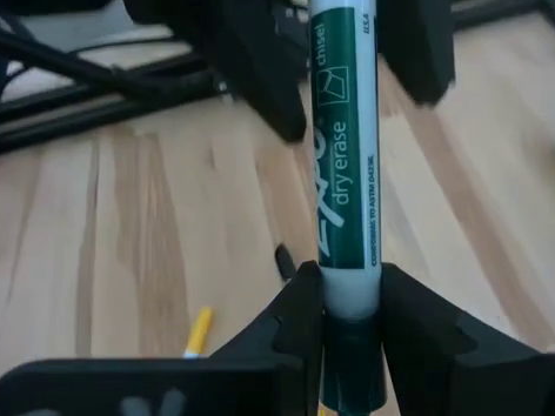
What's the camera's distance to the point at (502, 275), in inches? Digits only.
12.3
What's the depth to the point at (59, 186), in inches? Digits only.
17.9
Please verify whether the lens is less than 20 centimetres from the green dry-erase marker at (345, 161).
Yep.
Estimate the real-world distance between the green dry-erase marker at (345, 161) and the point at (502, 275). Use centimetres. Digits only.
29.3
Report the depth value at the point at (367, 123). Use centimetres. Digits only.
8.9
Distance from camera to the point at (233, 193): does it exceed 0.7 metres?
Nope.
